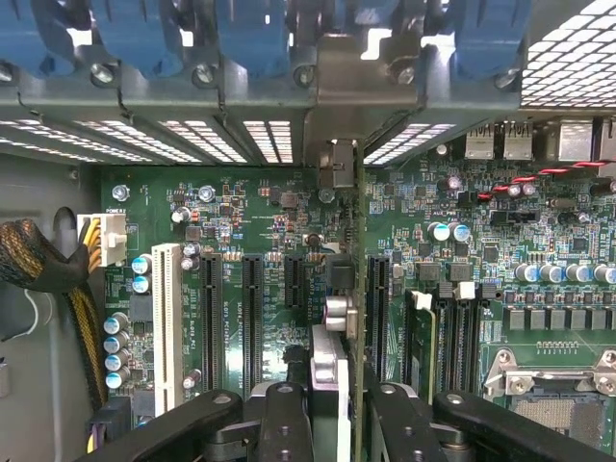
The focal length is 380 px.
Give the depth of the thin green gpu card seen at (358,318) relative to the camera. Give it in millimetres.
approx. 117 millimetres
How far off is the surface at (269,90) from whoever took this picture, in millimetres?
approx. 77 millimetres
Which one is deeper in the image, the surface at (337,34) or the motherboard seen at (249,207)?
the motherboard seen at (249,207)
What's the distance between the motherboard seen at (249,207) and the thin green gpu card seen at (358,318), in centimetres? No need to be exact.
approx. 9 centimetres
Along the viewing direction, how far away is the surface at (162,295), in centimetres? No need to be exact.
approx. 18 centimetres
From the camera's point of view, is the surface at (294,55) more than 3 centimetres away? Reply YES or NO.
YES
